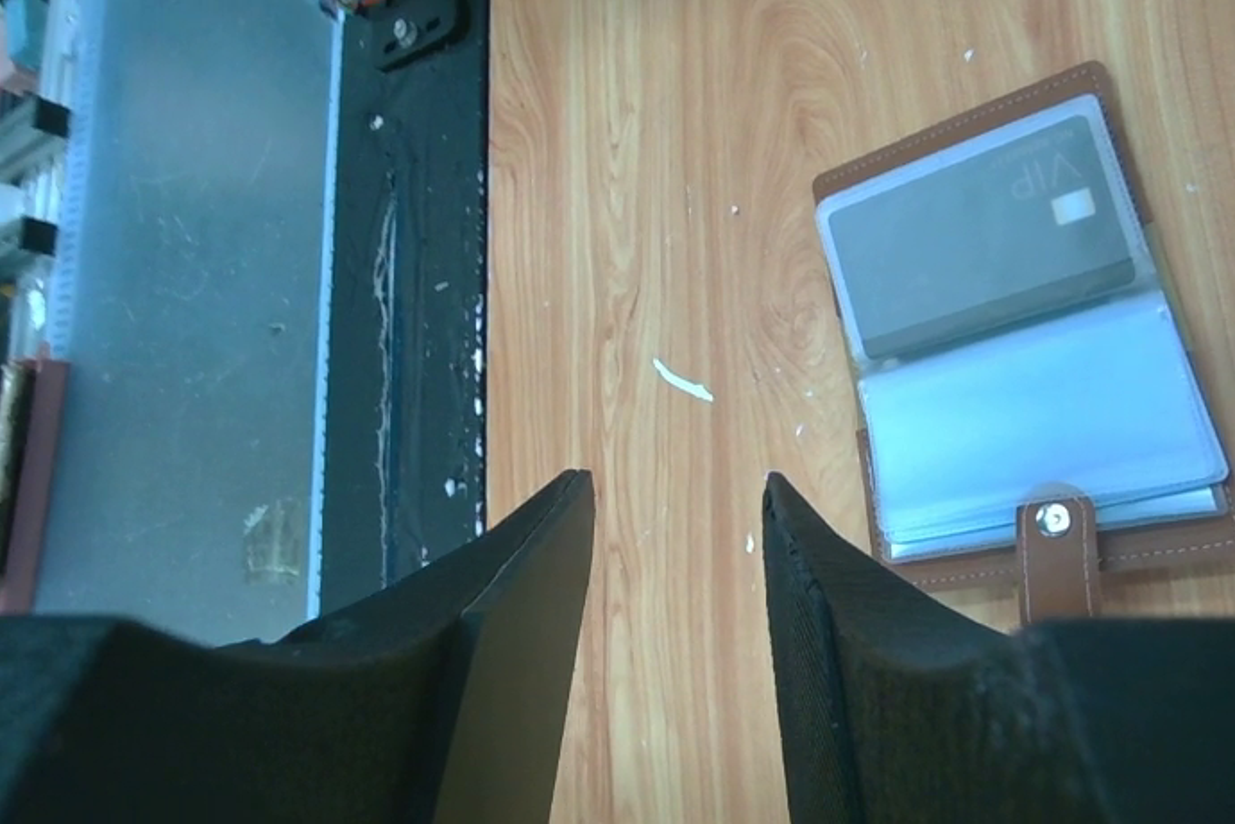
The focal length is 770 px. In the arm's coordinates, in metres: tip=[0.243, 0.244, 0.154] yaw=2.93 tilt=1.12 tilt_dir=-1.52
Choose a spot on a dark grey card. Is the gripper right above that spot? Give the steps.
Dark grey card: pixel (979, 246)
Spot straight below the gripper: (861, 511)
Gap right in the image ≈ 0.044 m
Gap up in the image ≈ 0.083 m
Image right, in the arm's axes = (cos(yaw), sin(yaw)) = (cos(2.93), sin(2.93)) = (-0.978, 0.210)
Image up, in the arm's axes = (-sin(yaw), cos(yaw)) = (-0.210, -0.978)
Move = gap right * image right + gap up * image up = 0.044 * (-0.978, 0.210) + 0.083 * (-0.210, -0.978) = (-0.060, -0.072) m
Goal = tip + move = (0.243, 0.244) + (-0.060, -0.072) = (0.183, 0.172) m
Distance to move = sqrt((-0.060)^2 + (-0.072)^2) = 0.094 m
Lined up (within 0.02 m)? 0.094 >= 0.02, so no
